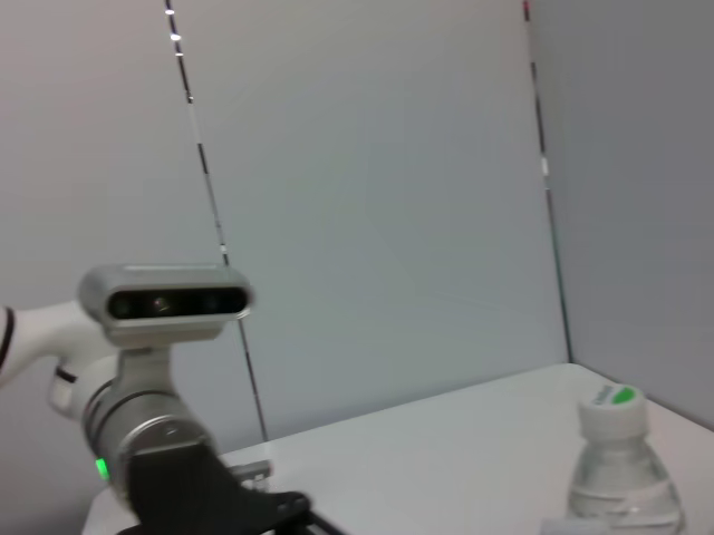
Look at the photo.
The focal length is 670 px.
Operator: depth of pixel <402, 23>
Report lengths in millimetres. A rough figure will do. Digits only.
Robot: 779
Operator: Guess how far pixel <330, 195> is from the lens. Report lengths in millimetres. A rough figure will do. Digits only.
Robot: 798
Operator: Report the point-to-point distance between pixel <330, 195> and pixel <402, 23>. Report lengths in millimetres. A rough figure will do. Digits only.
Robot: 212
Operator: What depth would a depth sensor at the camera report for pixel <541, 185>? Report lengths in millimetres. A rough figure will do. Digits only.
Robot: 843
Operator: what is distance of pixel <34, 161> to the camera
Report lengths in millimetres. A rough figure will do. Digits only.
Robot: 729
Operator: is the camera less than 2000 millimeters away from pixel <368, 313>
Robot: yes
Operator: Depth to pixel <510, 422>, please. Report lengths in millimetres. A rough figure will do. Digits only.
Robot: 742
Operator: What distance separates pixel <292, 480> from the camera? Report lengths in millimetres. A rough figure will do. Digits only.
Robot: 700
